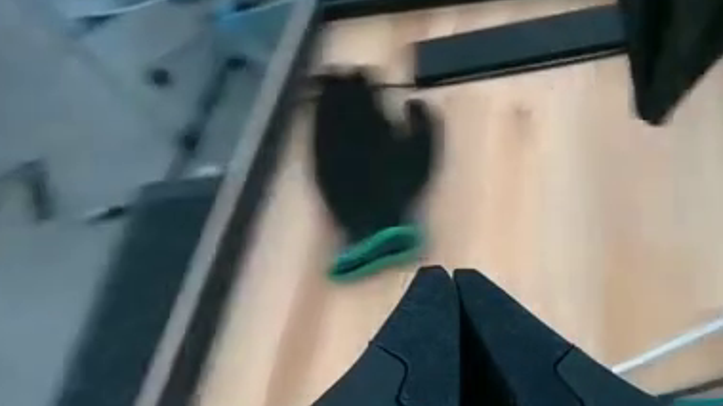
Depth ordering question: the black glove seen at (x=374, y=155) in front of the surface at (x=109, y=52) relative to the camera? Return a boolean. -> true
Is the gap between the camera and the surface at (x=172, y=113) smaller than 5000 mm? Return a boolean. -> true
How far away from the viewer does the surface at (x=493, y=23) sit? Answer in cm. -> The surface at (x=493, y=23) sits about 56.7 cm away.
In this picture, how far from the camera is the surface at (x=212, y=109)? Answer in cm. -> It's roughly 199.5 cm from the lens.
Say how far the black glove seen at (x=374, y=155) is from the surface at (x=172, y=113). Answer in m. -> I'd say 1.705 m.
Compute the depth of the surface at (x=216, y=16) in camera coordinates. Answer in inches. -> Close to 76.2 in.
